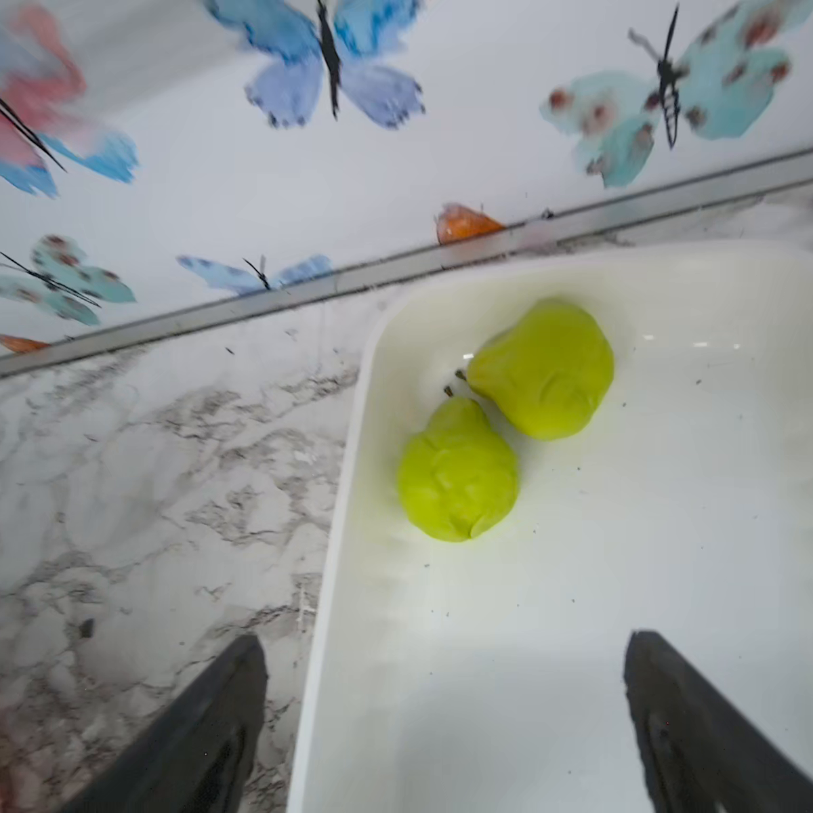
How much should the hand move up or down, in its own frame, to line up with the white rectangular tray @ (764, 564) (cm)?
The up/down move of the end effector in its own frame that lines it up with the white rectangular tray @ (764, 564) is 8.6cm down.
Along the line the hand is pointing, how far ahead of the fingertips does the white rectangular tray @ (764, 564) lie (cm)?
11.5cm ahead.
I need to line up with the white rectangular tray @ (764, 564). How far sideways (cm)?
Roughly 16.9cm right for the white rectangular tray @ (764, 564).
